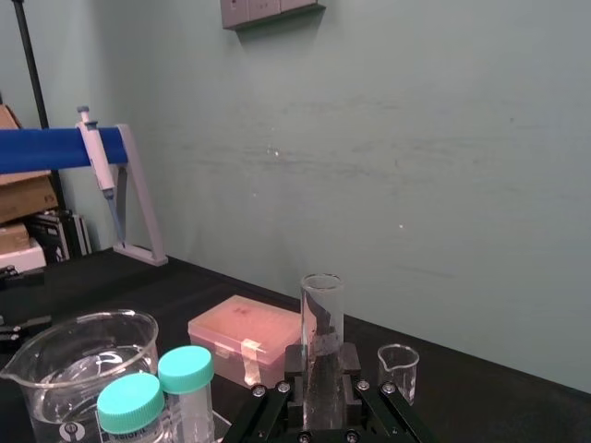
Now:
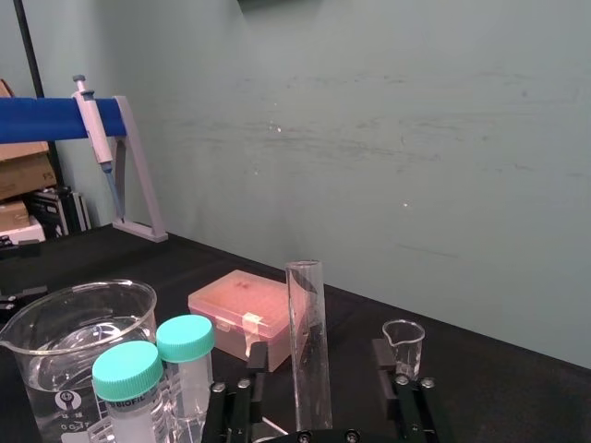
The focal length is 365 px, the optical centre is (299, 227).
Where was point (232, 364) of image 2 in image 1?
[231, 390]
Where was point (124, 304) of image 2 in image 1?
[126, 333]
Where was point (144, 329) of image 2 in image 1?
[146, 358]
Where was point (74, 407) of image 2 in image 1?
[77, 438]
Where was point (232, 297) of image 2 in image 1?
[231, 323]
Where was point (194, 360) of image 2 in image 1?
[194, 391]
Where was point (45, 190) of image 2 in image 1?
[46, 212]
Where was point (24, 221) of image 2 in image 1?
[25, 244]
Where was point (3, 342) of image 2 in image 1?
[10, 376]
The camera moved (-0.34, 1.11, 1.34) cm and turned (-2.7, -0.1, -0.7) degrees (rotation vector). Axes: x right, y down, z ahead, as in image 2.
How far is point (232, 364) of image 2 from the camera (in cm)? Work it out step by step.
Same point in image 1: (231, 390)
Lens distortion: small
Corrected for the turn = (231, 390) rotated by (2.7, 0.1, 0.7) degrees = (231, 369)
Disparity in y = 369 - 364 = 5 px, too small to triangulate
Estimated depth: about 37.9 cm
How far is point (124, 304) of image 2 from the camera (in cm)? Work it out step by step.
Same point in image 1: (126, 333)
Lens distortion: small
Corrected for the turn = (126, 333) rotated by (2.7, 0.1, 0.7) degrees = (128, 312)
Disparity in y = 312 - 304 = 8 px, too small to triangulate
Estimated depth: about 29.9 cm
